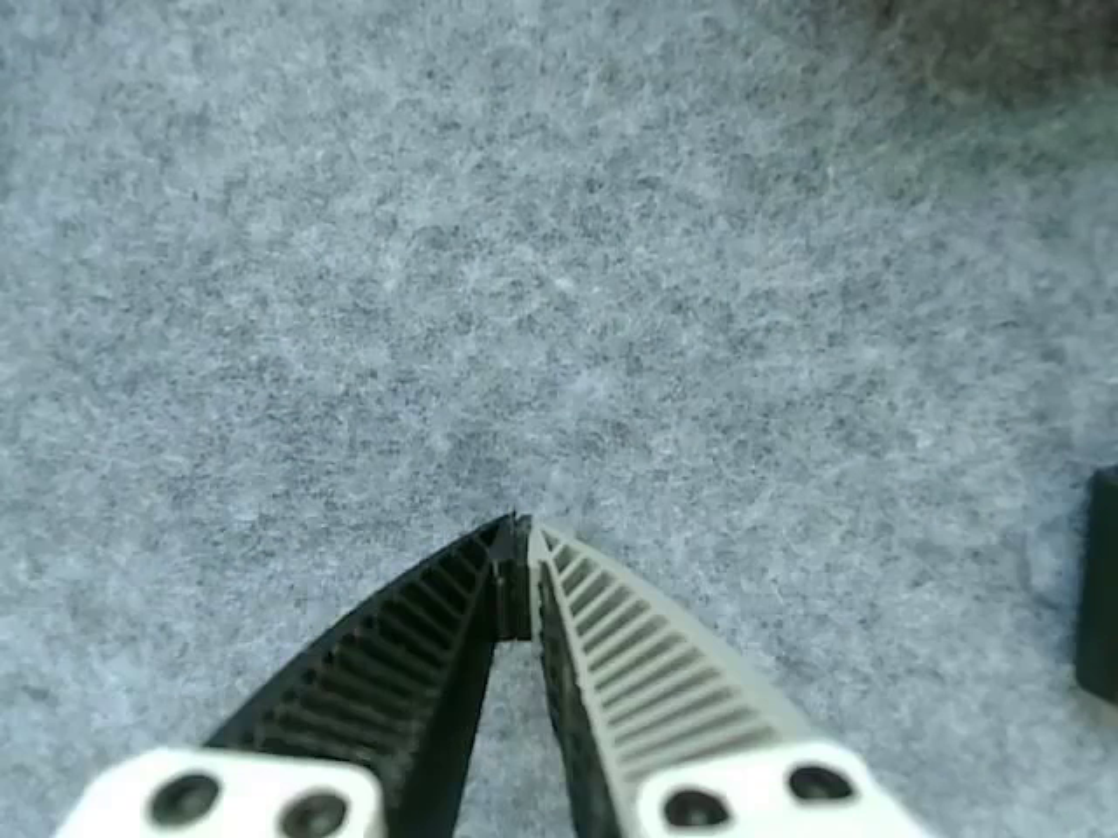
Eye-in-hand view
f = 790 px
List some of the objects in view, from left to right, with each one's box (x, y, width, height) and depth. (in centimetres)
1. black plastic object: [208, 515, 323, 323]; 9.0 cm
2. black plastic object: [1076, 466, 42, 238]; 11.8 cm

